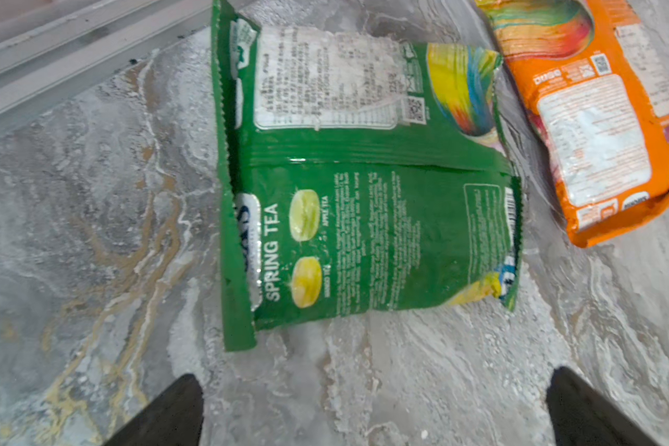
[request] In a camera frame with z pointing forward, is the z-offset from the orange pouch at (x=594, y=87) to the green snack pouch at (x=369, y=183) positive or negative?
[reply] negative
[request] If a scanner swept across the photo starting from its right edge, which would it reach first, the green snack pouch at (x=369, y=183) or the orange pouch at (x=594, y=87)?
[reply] the orange pouch
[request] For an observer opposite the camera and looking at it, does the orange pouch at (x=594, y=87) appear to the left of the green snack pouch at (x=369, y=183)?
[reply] yes
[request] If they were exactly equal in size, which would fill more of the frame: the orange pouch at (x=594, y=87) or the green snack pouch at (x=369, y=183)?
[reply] the green snack pouch
